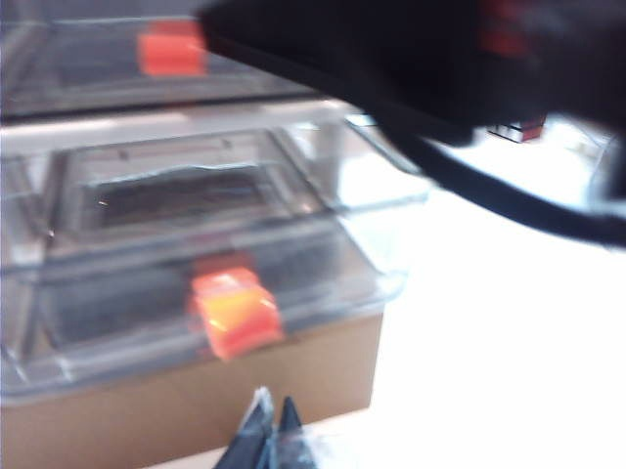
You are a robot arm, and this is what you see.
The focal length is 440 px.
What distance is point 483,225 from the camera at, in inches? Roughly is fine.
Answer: 19 inches.
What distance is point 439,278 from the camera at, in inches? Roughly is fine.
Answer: 16 inches.
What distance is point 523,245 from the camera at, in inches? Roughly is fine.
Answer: 18 inches.
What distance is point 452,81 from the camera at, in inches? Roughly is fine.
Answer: 3 inches.
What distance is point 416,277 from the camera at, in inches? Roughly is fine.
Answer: 16 inches.
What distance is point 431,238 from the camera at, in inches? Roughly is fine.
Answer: 18 inches.
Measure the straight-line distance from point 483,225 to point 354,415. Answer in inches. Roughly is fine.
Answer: 11 inches.
